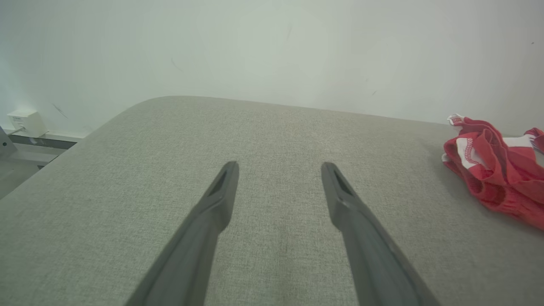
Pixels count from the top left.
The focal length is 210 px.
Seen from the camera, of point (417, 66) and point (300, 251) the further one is point (417, 66).
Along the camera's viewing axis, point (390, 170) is 0.271m out.
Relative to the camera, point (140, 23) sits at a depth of 0.532m.
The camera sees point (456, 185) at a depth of 0.259m.
